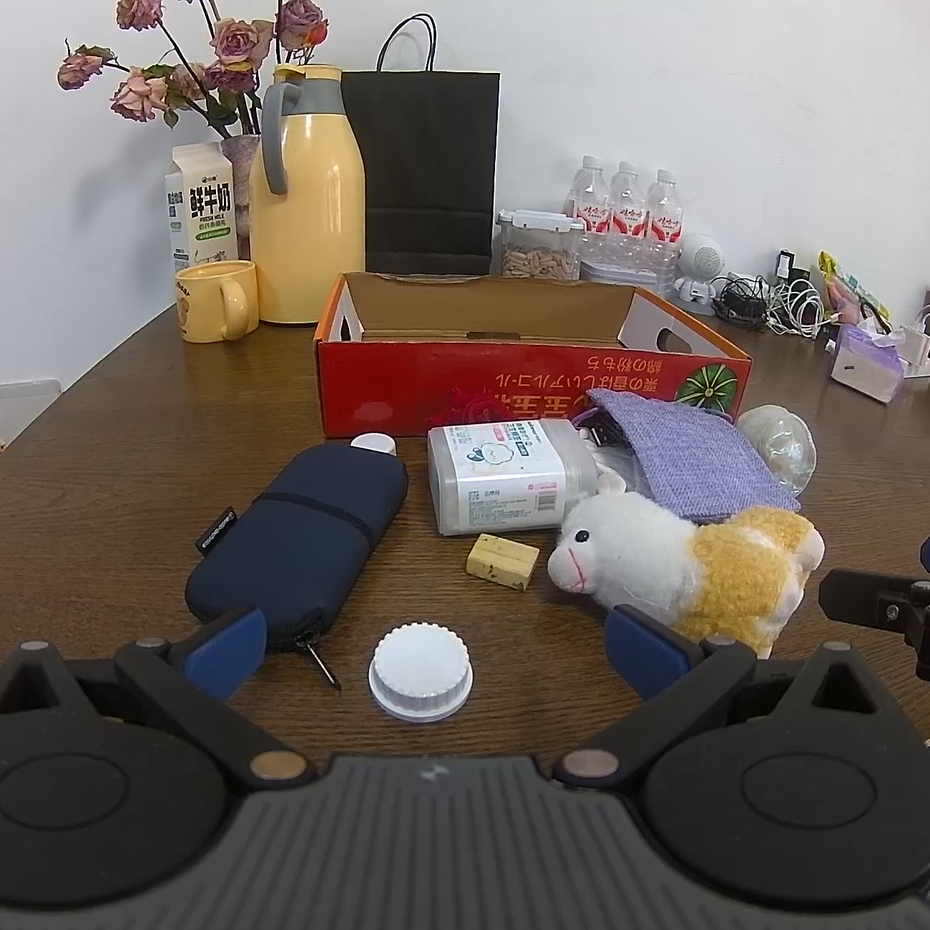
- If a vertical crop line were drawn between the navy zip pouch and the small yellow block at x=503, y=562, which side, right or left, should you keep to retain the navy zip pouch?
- left
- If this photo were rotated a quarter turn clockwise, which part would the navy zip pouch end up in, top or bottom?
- top
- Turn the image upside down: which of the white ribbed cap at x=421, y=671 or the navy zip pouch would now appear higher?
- the white ribbed cap
